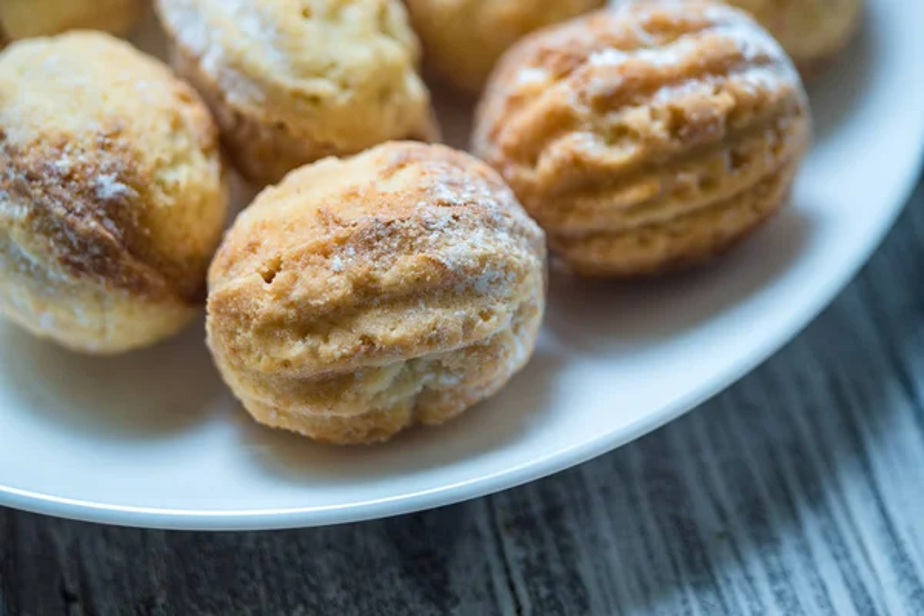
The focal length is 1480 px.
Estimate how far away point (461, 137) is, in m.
0.227
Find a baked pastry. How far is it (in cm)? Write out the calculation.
Location: (376, 293)
Edges: (213, 354), (539, 231)
Apparent size = sqrt((539 - 213)^2 + (354 - 231)^2) = 348 px
Actual size: about 4.1 cm
Distance = focal length * actual size / apparent size = 1480 * 4.1 / 348 = 17.4 cm
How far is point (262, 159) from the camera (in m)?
0.198
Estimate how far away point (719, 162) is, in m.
0.191
